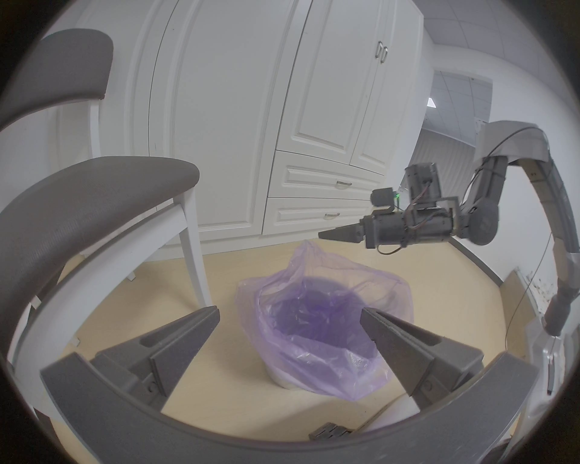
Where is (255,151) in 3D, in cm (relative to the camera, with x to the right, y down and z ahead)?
(-11.6, -27.0, 47.8)

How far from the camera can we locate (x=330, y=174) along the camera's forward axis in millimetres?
682

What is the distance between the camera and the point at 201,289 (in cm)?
30.4

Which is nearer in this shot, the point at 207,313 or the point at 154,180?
the point at 207,313

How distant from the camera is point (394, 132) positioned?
713mm

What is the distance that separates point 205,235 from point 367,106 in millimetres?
900

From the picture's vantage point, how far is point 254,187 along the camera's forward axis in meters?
0.554

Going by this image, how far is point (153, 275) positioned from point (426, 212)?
2.645 feet

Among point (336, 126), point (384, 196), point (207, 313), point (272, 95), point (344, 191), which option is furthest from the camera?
point (344, 191)

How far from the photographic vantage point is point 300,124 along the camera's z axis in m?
0.487

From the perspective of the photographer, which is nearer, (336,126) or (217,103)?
(217,103)

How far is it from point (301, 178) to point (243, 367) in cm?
67.3

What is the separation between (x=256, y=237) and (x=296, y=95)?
0.587 metres

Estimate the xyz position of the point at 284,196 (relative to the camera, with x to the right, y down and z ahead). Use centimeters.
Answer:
(-2.6, -15.0, 63.6)

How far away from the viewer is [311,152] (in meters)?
0.573

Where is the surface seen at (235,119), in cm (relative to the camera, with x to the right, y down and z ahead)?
(-16.4, -33.8, 38.9)

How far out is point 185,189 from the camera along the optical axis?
167 mm

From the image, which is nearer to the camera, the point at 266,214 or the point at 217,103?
the point at 217,103

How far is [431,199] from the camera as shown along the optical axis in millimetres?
185

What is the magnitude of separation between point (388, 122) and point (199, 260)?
1035 mm

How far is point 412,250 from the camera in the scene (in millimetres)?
1076

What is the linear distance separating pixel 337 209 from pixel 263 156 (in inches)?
20.09

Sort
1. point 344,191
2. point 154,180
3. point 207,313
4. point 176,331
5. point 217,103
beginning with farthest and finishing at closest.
1. point 344,191
2. point 217,103
3. point 154,180
4. point 207,313
5. point 176,331
